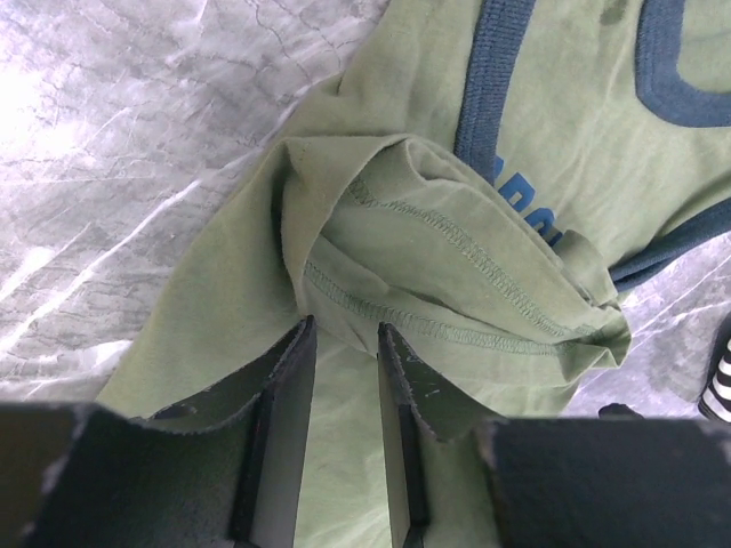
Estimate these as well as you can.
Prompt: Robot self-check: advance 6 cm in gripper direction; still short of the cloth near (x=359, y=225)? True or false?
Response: False

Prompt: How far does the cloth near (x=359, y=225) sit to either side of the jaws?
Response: 0.4 cm to the right

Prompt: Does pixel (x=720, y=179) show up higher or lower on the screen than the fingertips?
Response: Higher

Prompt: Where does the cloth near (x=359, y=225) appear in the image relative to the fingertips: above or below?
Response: Above

